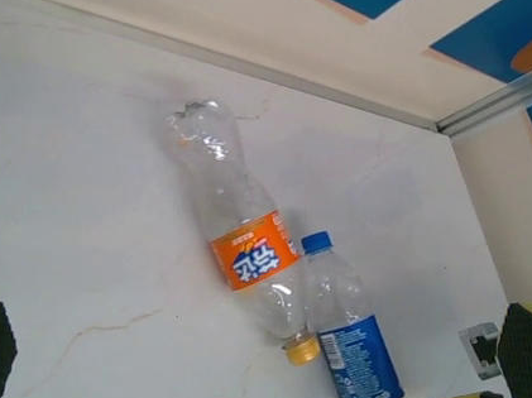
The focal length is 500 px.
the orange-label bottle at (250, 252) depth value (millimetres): 429
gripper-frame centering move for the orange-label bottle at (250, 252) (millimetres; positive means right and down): (2, 199)
